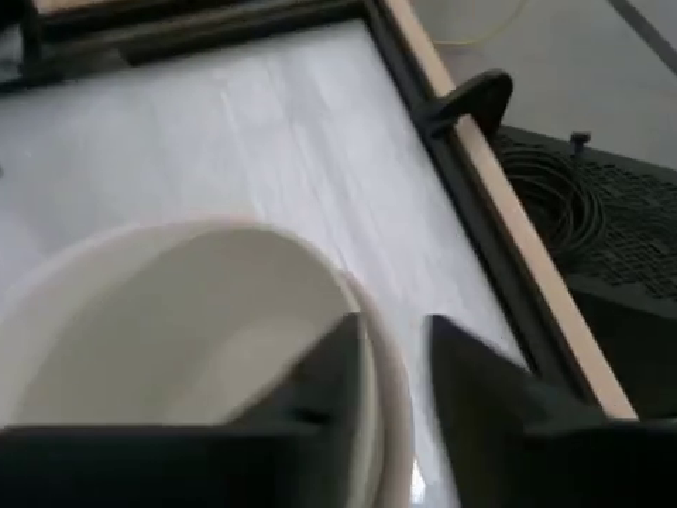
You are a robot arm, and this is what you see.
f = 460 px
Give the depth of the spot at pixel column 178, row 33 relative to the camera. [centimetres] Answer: 40.5
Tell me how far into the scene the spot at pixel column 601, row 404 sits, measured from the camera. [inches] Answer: 9.7
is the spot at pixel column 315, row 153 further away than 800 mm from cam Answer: no
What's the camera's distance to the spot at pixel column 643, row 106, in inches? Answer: 49.1
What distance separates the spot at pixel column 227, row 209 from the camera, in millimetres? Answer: 337
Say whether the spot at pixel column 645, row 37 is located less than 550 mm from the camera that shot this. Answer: no
